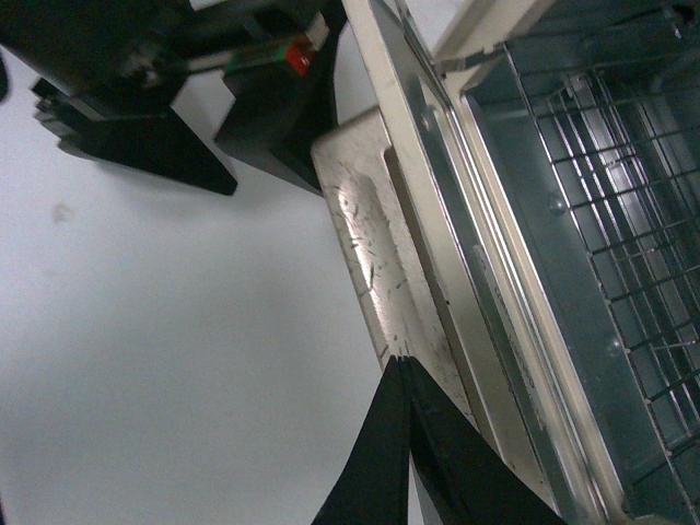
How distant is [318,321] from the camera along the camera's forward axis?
0.26m

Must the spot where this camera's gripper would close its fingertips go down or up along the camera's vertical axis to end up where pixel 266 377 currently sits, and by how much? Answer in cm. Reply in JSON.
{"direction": "down", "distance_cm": 4.1}

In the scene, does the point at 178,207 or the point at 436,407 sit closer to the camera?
the point at 436,407

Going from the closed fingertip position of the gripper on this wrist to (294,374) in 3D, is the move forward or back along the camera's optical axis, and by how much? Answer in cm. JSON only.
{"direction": "forward", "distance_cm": 15.0}

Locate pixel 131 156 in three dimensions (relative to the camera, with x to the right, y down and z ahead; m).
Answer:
(-0.117, -0.059, 0.231)

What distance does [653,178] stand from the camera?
0.26 m

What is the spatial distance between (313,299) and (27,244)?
0.538ft

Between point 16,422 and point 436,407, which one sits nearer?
point 436,407

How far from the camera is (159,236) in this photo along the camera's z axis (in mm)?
255

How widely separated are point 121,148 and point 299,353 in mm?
147

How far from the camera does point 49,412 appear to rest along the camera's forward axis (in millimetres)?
231

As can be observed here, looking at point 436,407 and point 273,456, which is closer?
point 436,407

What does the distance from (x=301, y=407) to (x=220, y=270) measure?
0.09m

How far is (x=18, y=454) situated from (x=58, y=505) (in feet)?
0.11

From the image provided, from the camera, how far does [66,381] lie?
23.6 centimetres

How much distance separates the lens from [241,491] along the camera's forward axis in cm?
23.8

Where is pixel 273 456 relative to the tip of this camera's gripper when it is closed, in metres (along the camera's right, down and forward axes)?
(-0.051, 0.084, 0.144)

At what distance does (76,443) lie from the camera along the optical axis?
0.23m

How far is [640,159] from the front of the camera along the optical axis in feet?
0.87

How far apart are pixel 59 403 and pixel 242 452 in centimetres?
10.2

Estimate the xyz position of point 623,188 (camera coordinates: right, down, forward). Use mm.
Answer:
(165, -48, 260)

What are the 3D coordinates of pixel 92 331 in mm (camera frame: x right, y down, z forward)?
(-145, 36, 242)

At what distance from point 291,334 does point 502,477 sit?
198mm

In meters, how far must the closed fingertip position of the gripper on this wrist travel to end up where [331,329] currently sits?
0.16

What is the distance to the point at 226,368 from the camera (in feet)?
0.82
